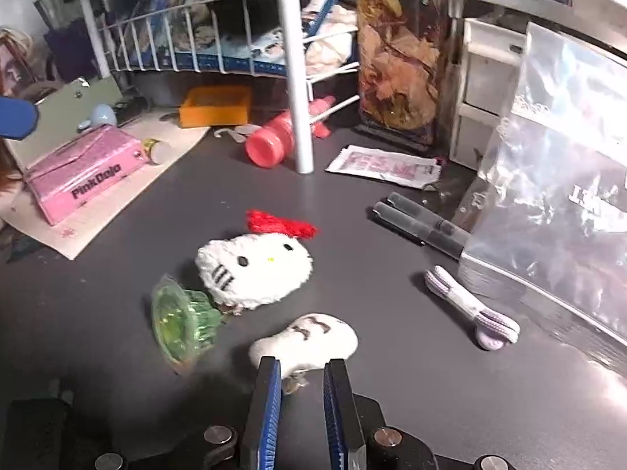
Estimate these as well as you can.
The length of the fluffy white plush at (250, 270) is about 5 cm.
Looking at the pink box at (82, 169) and the fluffy white plush at (250, 270), what sits nearer the lens is the fluffy white plush.
From the viewpoint of this photo, the red bow at (260, 221) is 19 cm away.
